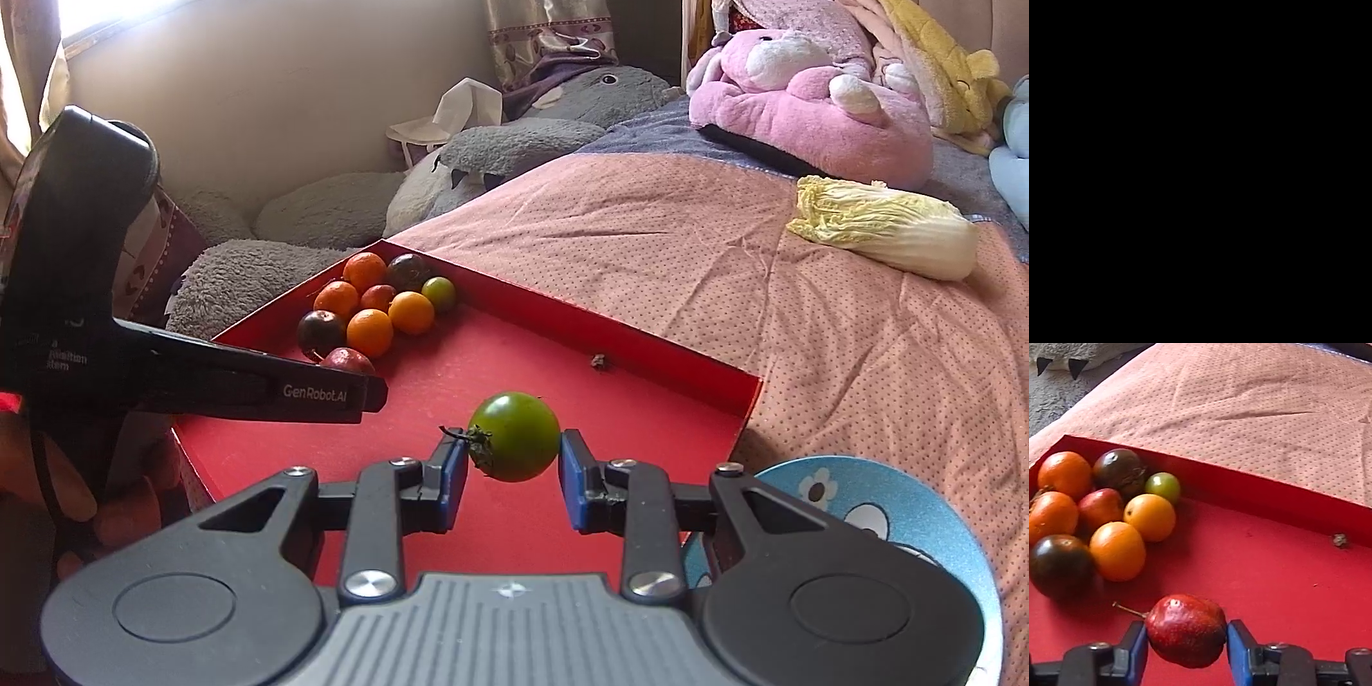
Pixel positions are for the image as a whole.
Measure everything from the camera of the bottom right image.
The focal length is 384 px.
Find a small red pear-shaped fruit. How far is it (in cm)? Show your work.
Pixel: (1186, 632)
Edge pixels: (1176, 665), (1193, 595)
Size in the image = √((1193 - 1176)² + (665 - 595)²) = 72 px
Real size ≈ 2.7 cm
Depth = focal length · real size / size in the image = 384 · 2.7 / 72 = 14.4 cm
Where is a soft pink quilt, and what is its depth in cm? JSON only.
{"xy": [1282, 400], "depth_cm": 39.5}
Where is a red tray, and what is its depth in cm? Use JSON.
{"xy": [1282, 575], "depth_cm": 24.5}
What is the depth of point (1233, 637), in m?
0.129
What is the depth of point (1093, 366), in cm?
73.2
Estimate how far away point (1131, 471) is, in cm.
25.6
